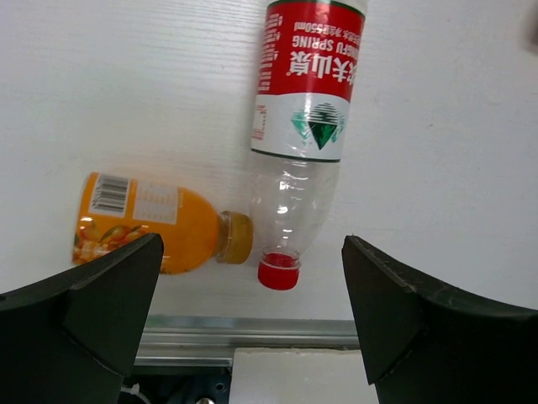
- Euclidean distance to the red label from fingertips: 0.121 meters
